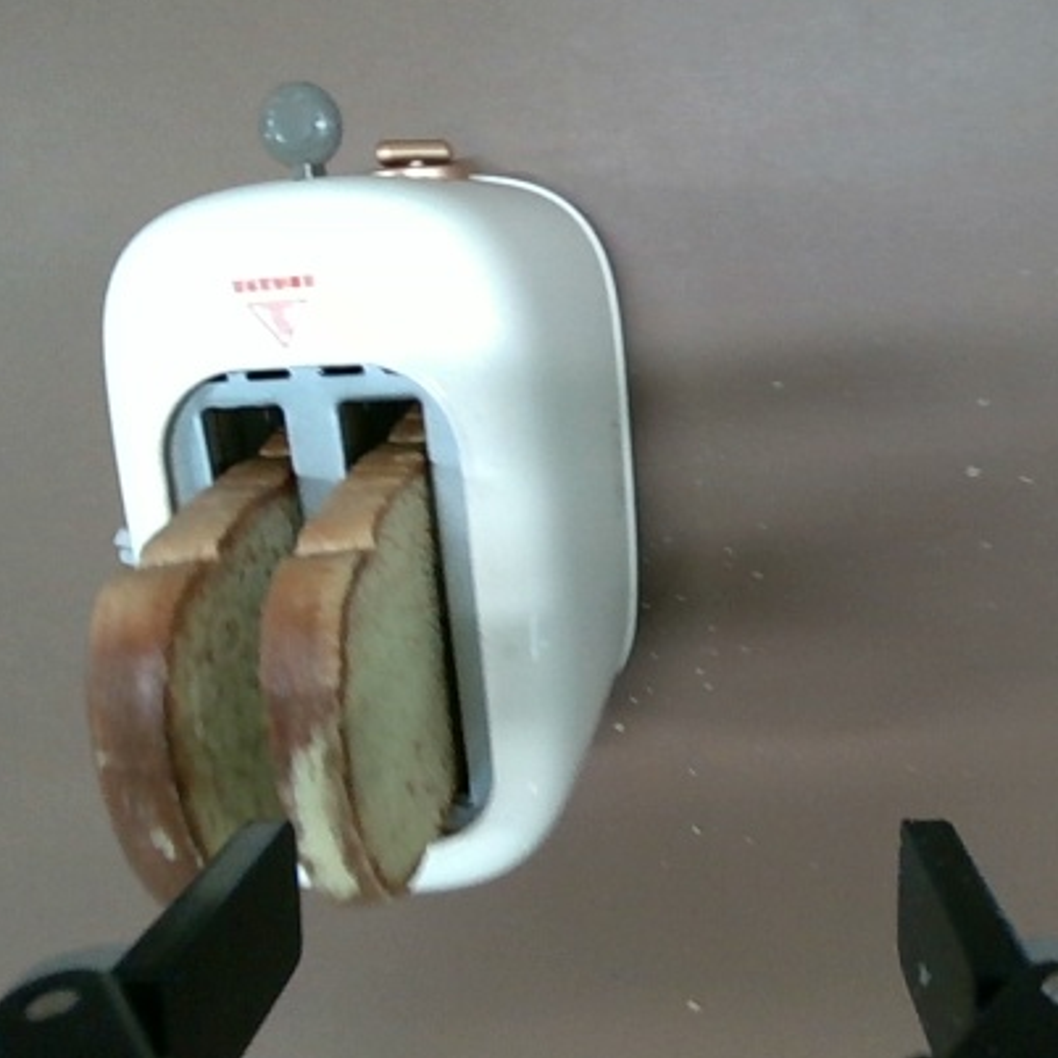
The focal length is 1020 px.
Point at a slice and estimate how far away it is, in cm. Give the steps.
Location: (356, 682)
Opposite edges: (336, 490), (378, 898)
Size in pixels = √((378 − 336)² + (898 − 490)²) = 410 px
Actual size ≈ 10.2 cm
Depth = focal length × actual size ÷ size in pixels = 1020 × 10.2 ÷ 410 = 25.4 cm
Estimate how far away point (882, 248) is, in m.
0.42
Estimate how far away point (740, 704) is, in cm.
47.0
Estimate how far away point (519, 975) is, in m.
0.52
